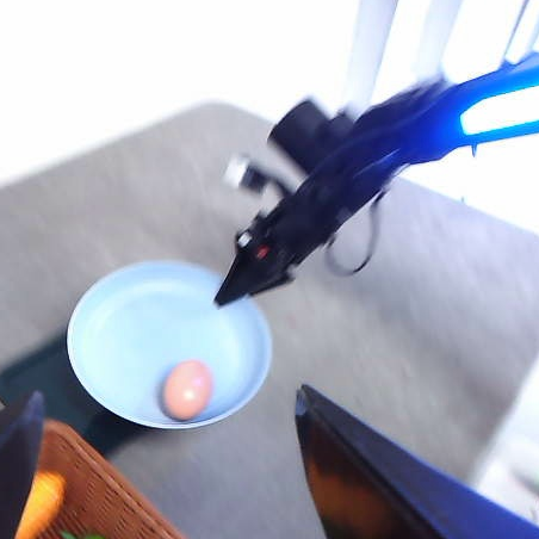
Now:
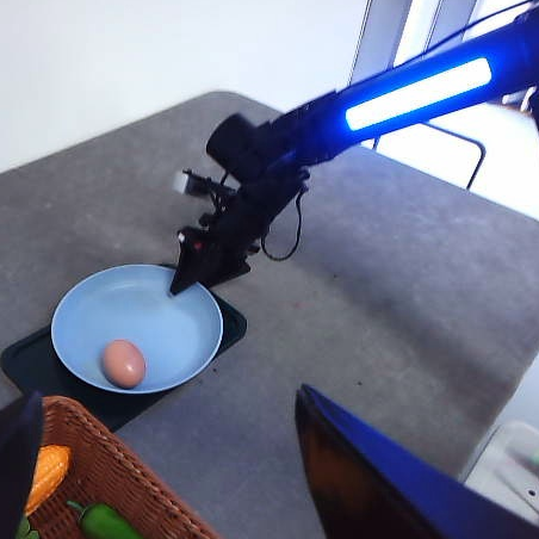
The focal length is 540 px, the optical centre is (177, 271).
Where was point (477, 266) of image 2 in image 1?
[474, 280]
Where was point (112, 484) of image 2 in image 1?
[107, 515]
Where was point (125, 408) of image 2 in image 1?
[124, 437]
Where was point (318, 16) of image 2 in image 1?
[311, 26]
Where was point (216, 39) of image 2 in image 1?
[209, 51]
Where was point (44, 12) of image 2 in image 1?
[36, 27]
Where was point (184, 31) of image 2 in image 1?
[177, 44]
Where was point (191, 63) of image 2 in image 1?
[184, 75]
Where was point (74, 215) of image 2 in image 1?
[67, 231]
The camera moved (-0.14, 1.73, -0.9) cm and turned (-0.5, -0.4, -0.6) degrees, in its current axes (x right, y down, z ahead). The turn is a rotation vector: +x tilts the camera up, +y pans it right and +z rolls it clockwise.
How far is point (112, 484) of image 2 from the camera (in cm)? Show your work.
Match in image 1: (107, 515)
Lens distortion: small
With the camera's turn undone = (107, 515) rotated by (0.5, 0.4, 0.6) degrees = (109, 508)
Parallax in y = 508 - 484 = 24 px
Pixels from centre = 508 - 271 = 237 px
Depth = (focal length * move down - pixels from centre * move ahead) / parallax = (540 * 1.73 - 237 * (-0.9)) / 24 = (934.2 - (-213.3)) / 24 = 1147.5 / 24 = 47.8 cm
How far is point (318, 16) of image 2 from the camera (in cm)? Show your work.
Match in image 1: (311, 26)
Lens distortion: small
With the camera's turn undone = (311, 26) rotated by (0.5, 0.4, 0.6) degrees = (318, 21)
Parallax in y = 21 - 16 = 5 px, too small to triangulate
Depth ≈ 138.5 cm
